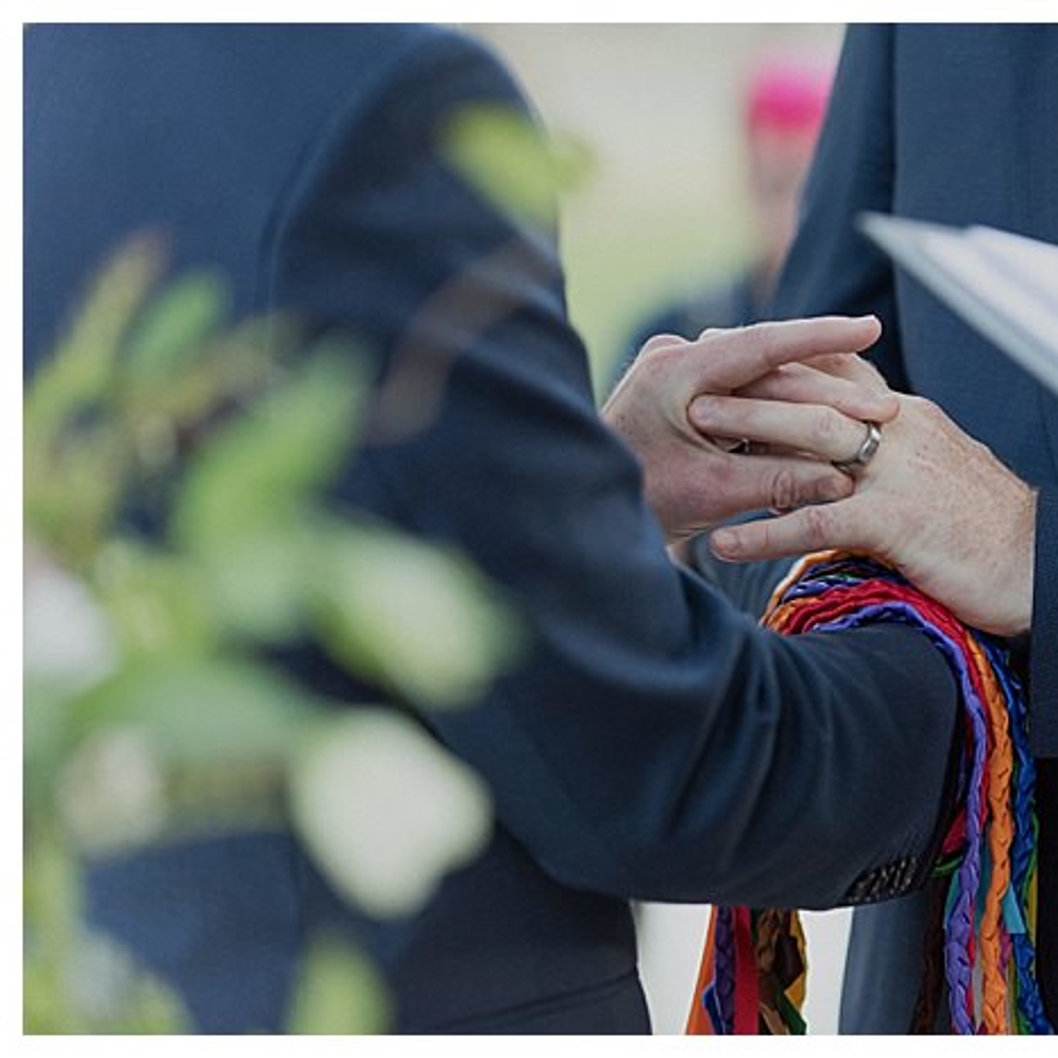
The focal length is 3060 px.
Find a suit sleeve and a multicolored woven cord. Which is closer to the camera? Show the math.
Suit sleeve: pixel (587, 560), depth: about 132.7 cm
Multicolored woven cord: pixel (968, 850), depth: about 152.7 cm
Depths: 132.7 < 152.7
Closer: suit sleeve
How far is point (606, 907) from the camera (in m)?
1.43
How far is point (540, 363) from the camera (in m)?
1.33
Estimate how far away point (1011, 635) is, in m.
1.59
